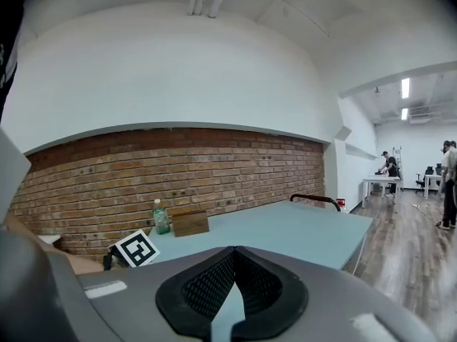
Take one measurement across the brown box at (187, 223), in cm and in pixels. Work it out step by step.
True size ≈ 18.6 cm
Edge pixels: (172, 226), (207, 220)
Apparent size = √((207 - 172)² + (226 - 220)²) = 36 px
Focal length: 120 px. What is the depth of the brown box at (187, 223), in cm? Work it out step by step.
Distance = focal length × true size / apparent size = 120 × 18.6 / 36 = 62.0 cm
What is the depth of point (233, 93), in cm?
78.7
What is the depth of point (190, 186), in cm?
84.0
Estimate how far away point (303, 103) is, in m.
1.110
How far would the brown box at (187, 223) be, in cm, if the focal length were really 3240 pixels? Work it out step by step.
Distance = focal length × true size / apparent size = 3240 × 18.6 / 36 = 1674.0 cm
